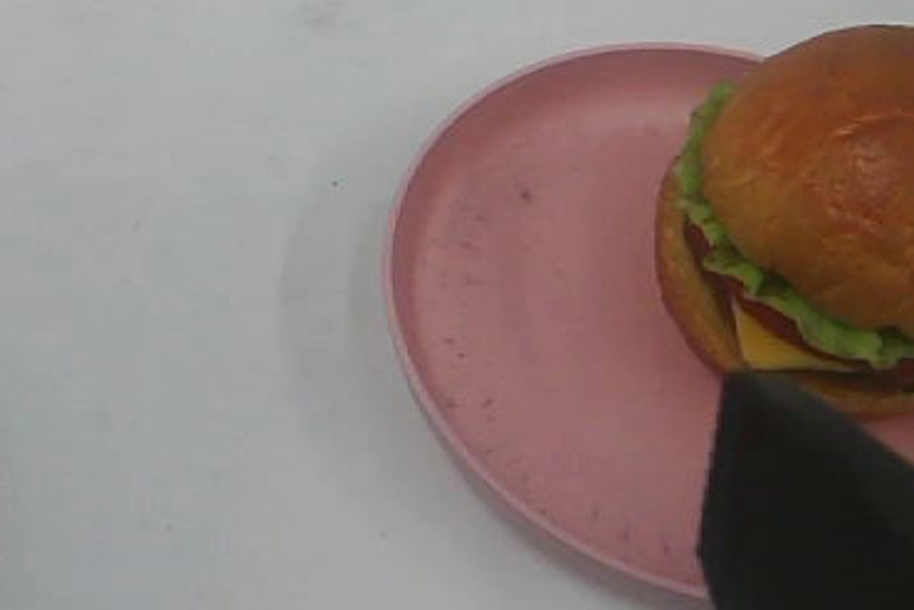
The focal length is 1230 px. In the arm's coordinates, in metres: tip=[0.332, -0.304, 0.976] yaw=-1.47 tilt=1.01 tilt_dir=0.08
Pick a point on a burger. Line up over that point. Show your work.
Burger: at (870, 221)
Spot straight below the gripper: below the image
Offset right in the image ≈ 0.154 m
Offset up in the image ≈ 0.140 m
Image right, in the arm's axes = (cos(yaw), sin(yaw)) = (cos(-1.47), sin(-1.47)) = (0.101, -0.995)
Image up, in the arm's axes = (-sin(yaw), cos(yaw)) = (0.995, 0.101)
Move = offset right * image right + offset up * image up = 0.154 * (0.101, -0.995) + 0.140 * (0.995, 0.101) = (0.155, -0.139) m
Goal = tip + move = (0.332, -0.304) + (0.155, -0.139) = (0.487, -0.443) m
Distance to move = sqrt(0.155^2 + (-0.139)^2) = 0.208 m
Lined up before moving (within 0.02 m)? 0.208 >= 0.02, so no
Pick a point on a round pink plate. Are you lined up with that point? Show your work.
Round pink plate: at (547, 319)
Spot straight below the gripper: below the image
Offset right in the image ≈ 0.080 m
Offset up in the image ≈ 0.153 m
Image right, in the arm's axes = (cos(yaw), sin(yaw)) = (cos(-1.47), sin(-1.47)) = (0.101, -0.995)
Image up, in the arm's axes = (-sin(yaw), cos(yaw)) = (0.995, 0.101)
Move = offset right * image right + offset up * image up = 0.080 * (0.101, -0.995) + 0.153 * (0.995, 0.101) = (0.160, -0.064) m
Goal = tip + move = (0.332, -0.304) + (0.160, -0.064) = (0.492, -0.368) m
Distance to move = sqrt(0.160^2 + (-0.064)^2) = 0.172 m
Lined up (within 0.02 m)? 0.172 >= 0.02, so no
